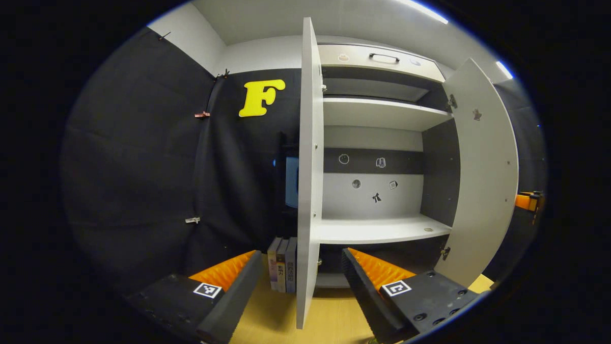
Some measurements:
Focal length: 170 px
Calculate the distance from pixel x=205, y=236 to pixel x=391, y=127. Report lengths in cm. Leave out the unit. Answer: 125.3
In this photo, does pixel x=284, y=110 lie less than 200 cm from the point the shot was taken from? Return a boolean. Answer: true
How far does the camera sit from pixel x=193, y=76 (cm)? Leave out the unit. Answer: 65.2
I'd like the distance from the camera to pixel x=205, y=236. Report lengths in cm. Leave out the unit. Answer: 82.6
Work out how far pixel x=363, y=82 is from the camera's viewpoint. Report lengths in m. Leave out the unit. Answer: 0.535
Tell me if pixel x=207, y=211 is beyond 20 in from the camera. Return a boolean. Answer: true
